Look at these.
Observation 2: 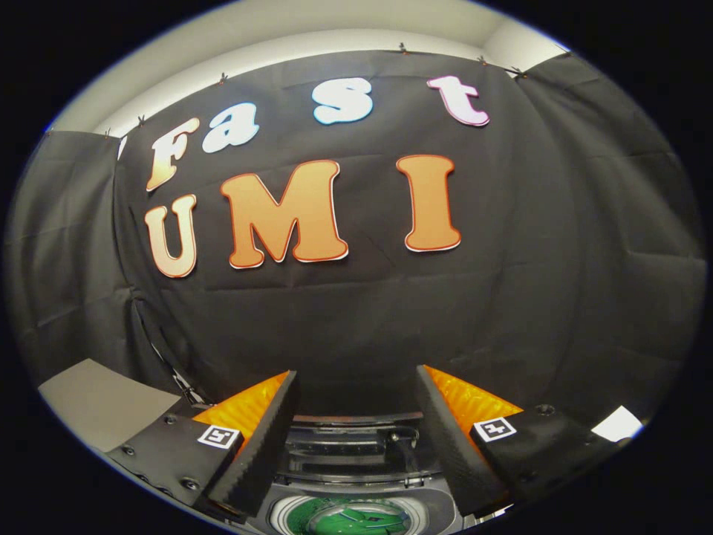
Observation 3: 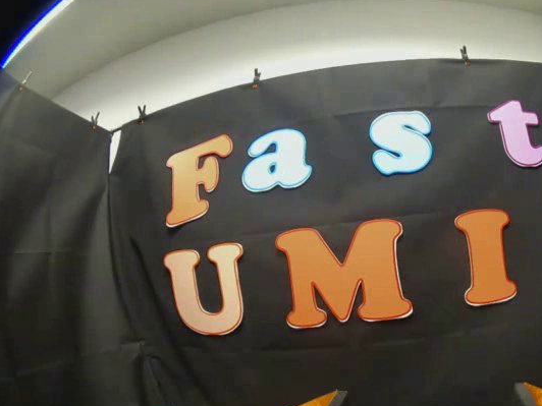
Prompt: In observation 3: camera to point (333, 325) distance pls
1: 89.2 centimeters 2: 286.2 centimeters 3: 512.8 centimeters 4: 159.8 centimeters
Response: 1

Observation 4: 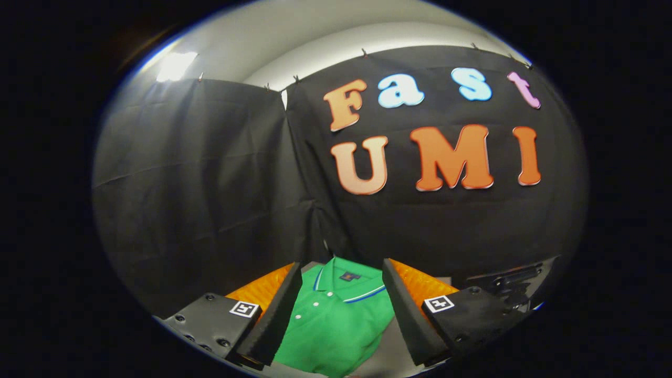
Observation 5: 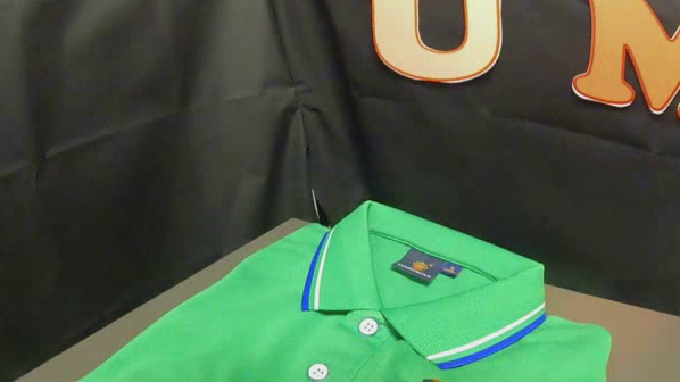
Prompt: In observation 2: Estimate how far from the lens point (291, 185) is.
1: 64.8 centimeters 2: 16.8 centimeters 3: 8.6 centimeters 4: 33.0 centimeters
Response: 1

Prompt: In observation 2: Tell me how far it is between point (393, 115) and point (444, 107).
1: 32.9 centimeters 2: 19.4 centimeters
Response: 2

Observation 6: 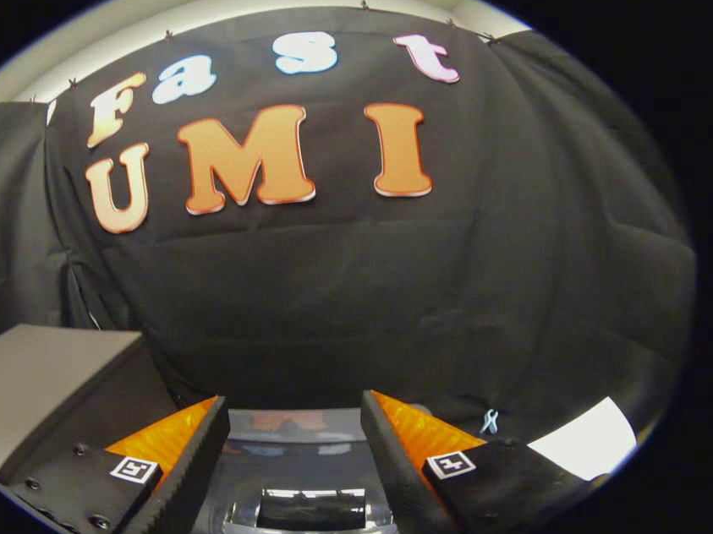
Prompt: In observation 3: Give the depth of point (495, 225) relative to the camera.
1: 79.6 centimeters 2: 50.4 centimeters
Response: 1

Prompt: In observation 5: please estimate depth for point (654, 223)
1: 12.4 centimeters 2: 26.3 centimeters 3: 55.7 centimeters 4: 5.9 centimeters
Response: 3

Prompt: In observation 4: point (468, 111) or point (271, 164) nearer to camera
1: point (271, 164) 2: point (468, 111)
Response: 2

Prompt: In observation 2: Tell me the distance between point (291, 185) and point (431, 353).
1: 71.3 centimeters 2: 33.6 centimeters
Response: 1

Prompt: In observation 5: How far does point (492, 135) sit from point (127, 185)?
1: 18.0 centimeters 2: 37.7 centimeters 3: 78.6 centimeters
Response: 3

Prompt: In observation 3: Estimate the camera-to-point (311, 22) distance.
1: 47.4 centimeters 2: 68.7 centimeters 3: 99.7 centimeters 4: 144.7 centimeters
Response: 4

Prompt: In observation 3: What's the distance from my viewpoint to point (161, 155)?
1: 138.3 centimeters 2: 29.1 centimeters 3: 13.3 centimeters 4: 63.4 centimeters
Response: 1

